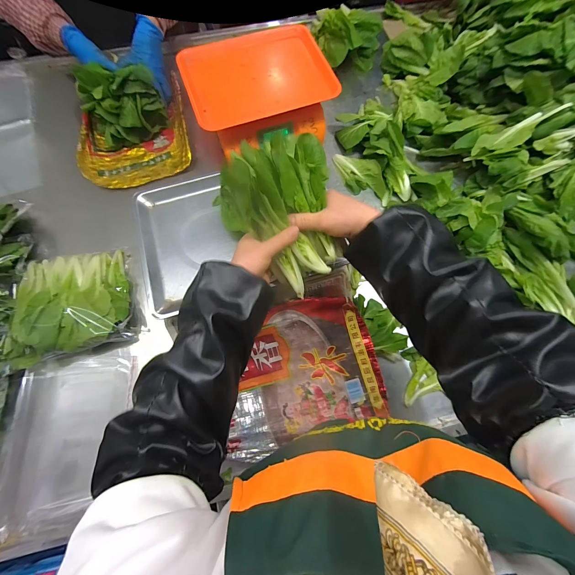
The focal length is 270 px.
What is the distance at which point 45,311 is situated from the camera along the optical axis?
47.4 cm

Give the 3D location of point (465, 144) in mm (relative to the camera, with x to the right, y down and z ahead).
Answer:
(369, -296, 558)

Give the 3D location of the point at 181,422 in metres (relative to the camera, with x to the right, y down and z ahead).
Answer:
(-0.106, 0.134, 0.270)

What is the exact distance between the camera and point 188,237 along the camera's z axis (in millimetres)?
476

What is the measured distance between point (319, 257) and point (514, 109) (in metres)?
0.555

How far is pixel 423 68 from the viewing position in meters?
0.656

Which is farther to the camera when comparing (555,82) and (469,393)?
(555,82)

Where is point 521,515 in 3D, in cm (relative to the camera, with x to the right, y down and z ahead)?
(13.6, 13.3, 15.7)

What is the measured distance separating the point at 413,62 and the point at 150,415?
90.7 centimetres

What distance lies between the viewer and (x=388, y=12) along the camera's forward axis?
0.764m

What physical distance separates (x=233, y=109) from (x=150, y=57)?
250mm

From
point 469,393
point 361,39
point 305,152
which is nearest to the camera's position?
point 469,393

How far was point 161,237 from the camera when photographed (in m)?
0.469

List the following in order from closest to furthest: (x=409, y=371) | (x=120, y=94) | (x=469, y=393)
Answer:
1. (x=469, y=393)
2. (x=409, y=371)
3. (x=120, y=94)

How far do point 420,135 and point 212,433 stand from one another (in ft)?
2.374

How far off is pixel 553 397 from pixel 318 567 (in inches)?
8.05

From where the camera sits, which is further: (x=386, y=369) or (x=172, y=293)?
(x=386, y=369)

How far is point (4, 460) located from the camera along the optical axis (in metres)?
0.443

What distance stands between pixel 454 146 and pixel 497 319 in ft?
1.560

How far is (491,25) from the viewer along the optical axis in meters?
0.638

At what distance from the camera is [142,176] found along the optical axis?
2.031 ft

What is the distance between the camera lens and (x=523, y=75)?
1.672 feet

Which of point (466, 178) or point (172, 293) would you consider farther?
point (466, 178)
